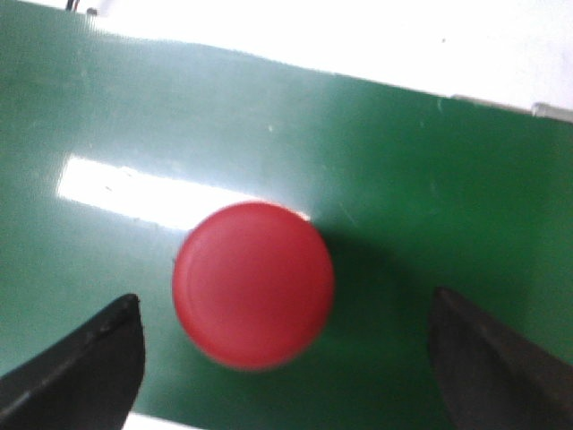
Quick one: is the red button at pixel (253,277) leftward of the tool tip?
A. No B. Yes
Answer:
B
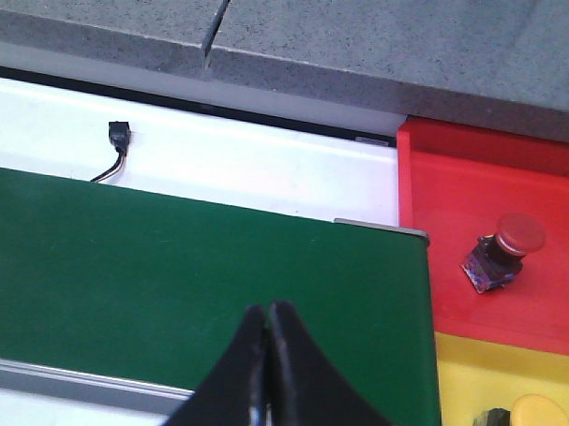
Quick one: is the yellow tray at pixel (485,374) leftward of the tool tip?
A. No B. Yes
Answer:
A
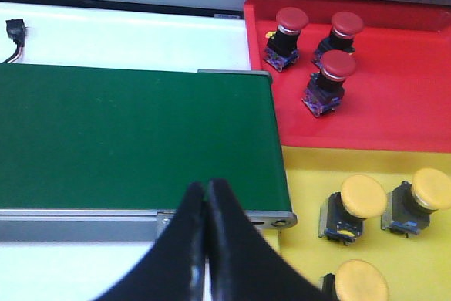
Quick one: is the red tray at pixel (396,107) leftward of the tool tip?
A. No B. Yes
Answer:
A
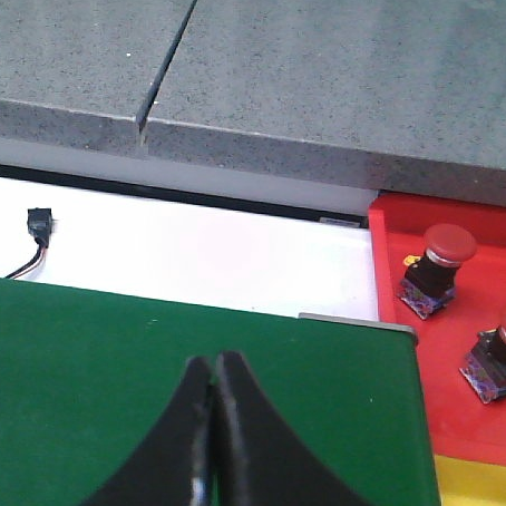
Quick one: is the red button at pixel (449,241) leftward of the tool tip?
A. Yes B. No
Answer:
B
